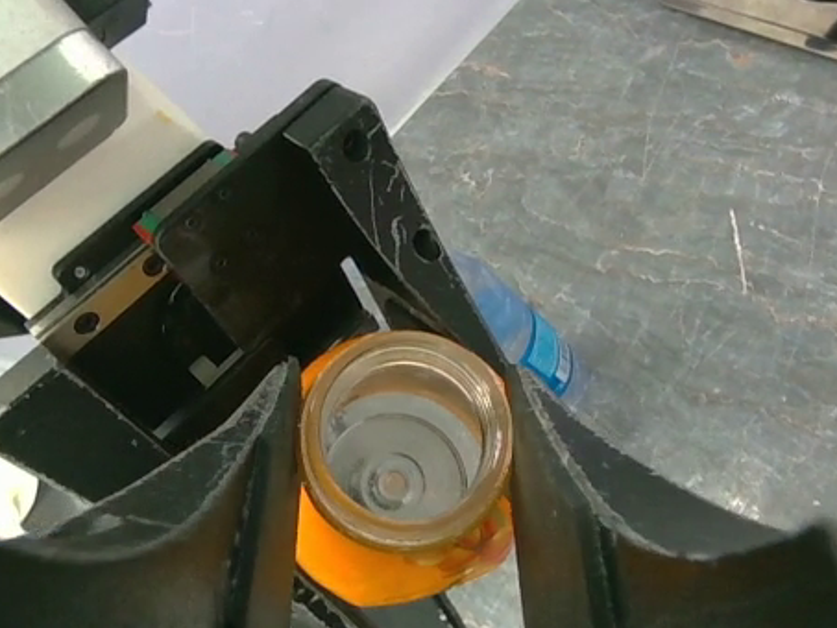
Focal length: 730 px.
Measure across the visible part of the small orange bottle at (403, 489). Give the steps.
Physical size ~ 5.6 cm
Opposite edges: (403, 331), (403, 601)
Size in pixels = 601 - 331 = 270 px
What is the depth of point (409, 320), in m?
0.196
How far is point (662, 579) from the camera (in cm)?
4.3
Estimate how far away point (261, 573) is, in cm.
6.2
